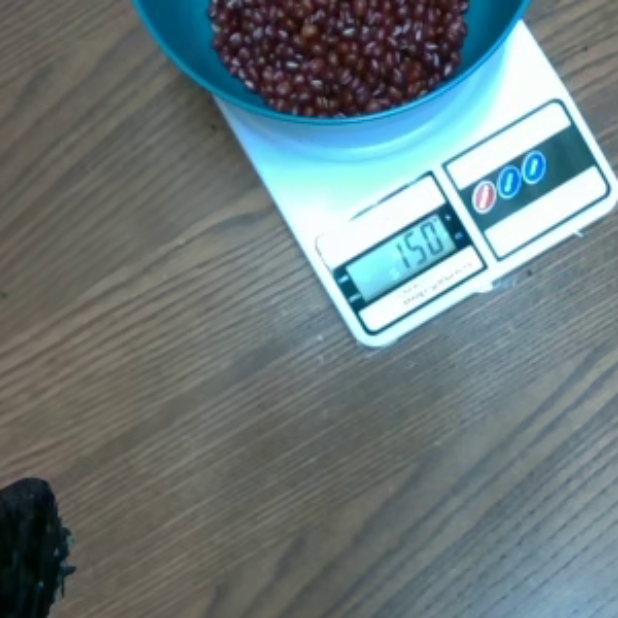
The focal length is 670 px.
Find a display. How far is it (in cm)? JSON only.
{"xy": [423, 246], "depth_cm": 33.3}
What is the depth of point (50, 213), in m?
0.352
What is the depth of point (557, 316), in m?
0.345
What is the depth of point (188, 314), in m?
0.347
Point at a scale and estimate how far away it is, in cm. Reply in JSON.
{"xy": [427, 196], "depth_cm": 33.0}
